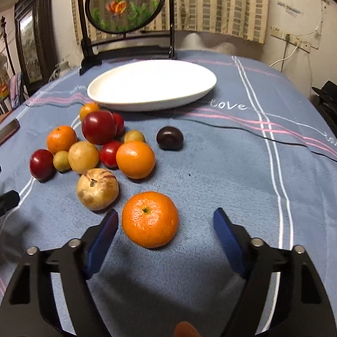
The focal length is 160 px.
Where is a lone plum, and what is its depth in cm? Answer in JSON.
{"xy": [170, 138], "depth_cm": 17.6}
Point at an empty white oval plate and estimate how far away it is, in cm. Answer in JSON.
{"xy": [153, 83], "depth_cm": 30.8}
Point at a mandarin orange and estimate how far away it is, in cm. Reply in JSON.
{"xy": [150, 219], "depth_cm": 10.4}
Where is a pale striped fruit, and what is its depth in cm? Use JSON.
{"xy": [97, 188], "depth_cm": 12.8}
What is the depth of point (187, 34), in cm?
80.0
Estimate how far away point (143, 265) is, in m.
0.110
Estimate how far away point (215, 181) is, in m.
0.155
